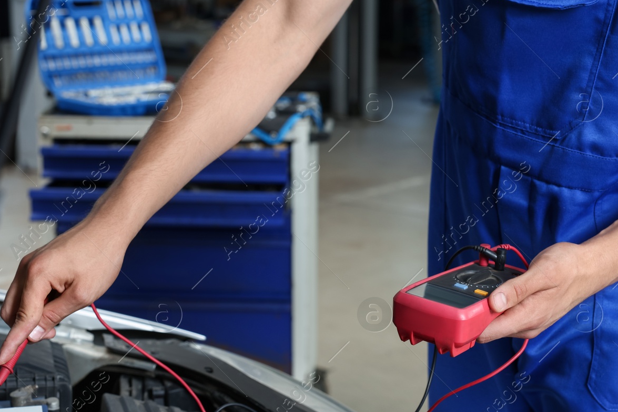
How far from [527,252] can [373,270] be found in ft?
7.95

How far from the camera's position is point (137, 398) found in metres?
1.14

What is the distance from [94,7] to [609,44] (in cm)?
183

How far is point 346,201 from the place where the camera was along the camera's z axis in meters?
4.41

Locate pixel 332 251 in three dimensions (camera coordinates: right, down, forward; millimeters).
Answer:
(108, 215, 3593)

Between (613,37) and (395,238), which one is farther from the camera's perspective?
(395,238)

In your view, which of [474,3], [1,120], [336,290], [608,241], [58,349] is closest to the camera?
[1,120]

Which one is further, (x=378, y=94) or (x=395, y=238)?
(x=378, y=94)

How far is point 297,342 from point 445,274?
131 cm

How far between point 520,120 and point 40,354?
0.73 meters

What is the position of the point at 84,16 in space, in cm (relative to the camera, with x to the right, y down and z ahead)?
(-68, -58, 230)

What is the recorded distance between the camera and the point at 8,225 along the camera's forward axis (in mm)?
3868

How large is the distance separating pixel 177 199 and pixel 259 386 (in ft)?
2.94

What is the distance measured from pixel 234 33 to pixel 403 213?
331 centimetres

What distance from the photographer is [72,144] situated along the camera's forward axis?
206 centimetres

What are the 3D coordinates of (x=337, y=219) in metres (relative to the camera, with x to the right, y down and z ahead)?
(0.15, 0.07, 4.09)

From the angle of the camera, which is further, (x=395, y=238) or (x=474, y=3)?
(x=395, y=238)

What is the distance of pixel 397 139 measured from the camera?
5940 millimetres

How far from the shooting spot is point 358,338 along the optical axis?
278 centimetres

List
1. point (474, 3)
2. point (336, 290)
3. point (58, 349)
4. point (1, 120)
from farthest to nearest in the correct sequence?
point (336, 290) → point (58, 349) → point (474, 3) → point (1, 120)

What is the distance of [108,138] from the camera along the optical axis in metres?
2.03

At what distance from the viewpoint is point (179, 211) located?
200 cm

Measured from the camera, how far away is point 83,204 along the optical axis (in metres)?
1.99
